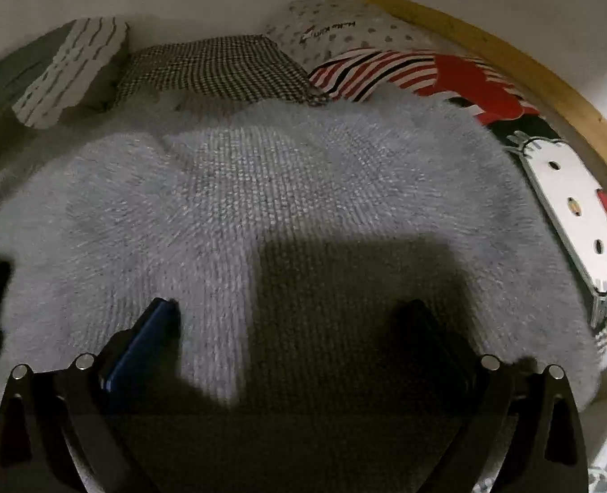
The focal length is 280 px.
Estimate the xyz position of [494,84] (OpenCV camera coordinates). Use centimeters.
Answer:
(36.1, -28.9, 35.0)

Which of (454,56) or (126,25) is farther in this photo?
(126,25)

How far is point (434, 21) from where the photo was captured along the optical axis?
21.54 inches

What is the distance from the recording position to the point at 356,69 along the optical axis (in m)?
0.47

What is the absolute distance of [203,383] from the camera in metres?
0.09

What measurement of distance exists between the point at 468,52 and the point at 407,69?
0.919 ft

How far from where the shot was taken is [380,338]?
99mm

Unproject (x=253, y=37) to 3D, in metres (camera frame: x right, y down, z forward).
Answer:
(-0.164, -0.723, 0.740)

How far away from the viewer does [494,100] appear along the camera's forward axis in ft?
1.06

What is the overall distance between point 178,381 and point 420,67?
0.57 m

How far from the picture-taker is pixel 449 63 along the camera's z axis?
0.40 metres

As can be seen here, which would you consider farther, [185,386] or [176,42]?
[176,42]

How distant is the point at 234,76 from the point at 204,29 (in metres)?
0.47

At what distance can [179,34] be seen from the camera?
68.6cm

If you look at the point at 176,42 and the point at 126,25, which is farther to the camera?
the point at 176,42

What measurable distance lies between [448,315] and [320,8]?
0.89 m

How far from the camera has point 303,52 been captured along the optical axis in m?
0.58
